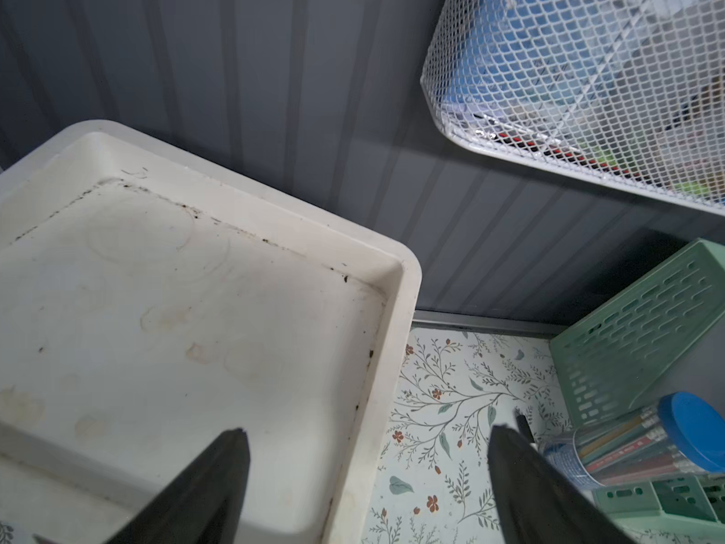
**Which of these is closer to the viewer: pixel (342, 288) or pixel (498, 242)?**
Pixel (342, 288)

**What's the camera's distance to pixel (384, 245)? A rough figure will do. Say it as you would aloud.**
Twenty-three centimetres

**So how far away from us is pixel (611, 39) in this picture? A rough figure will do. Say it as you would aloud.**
Seventeen centimetres

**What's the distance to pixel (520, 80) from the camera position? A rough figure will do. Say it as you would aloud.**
Nineteen centimetres

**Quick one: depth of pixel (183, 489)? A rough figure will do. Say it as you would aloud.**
Seven centimetres

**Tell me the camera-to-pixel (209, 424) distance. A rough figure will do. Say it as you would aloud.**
Seventeen centimetres

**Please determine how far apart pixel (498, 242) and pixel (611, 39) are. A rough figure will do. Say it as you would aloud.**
Thirty centimetres

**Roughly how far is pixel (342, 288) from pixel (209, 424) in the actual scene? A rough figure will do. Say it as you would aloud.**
Twelve centimetres

